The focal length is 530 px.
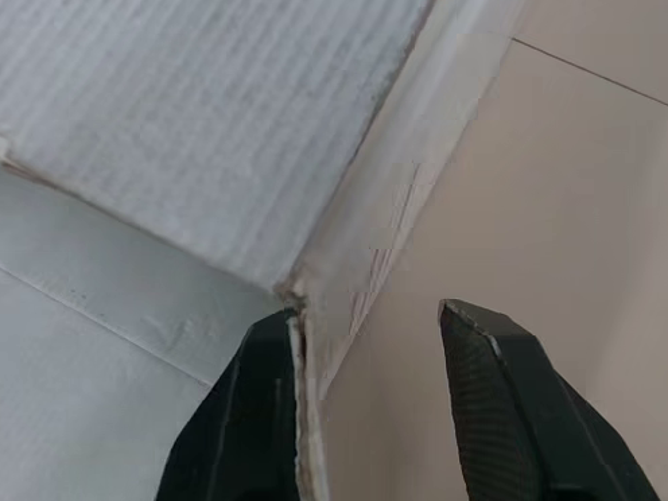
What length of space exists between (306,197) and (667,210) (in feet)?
0.488

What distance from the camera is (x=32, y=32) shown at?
0.076m

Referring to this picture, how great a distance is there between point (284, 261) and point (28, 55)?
1.85 inches

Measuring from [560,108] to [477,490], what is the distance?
0.151 m

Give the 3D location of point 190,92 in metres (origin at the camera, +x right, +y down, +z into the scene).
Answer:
(-0.020, -0.022, 0.073)

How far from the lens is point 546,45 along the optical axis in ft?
0.657

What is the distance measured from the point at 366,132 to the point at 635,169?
0.469 ft

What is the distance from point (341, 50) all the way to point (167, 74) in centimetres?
2.4

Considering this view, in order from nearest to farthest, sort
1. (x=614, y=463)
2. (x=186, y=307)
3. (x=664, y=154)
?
(x=614, y=463) < (x=186, y=307) < (x=664, y=154)

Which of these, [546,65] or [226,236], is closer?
[226,236]

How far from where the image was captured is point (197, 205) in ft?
0.227

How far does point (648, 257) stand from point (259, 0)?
5.57 inches

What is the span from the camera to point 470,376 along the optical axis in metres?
0.081

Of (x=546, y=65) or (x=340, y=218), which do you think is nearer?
(x=340, y=218)

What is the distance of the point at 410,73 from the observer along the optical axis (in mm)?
80

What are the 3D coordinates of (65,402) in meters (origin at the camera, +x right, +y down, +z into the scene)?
(-0.072, 0.041, 0.140)

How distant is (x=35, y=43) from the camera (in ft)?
0.248

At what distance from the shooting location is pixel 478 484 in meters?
0.077

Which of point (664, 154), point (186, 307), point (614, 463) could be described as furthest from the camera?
point (664, 154)

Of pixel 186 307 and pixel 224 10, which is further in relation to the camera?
pixel 186 307

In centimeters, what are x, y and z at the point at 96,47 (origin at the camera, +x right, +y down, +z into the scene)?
(-3.3, -2.8, 7.5)

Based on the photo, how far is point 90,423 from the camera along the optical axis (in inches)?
5.41

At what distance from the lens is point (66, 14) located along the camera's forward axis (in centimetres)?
7.7
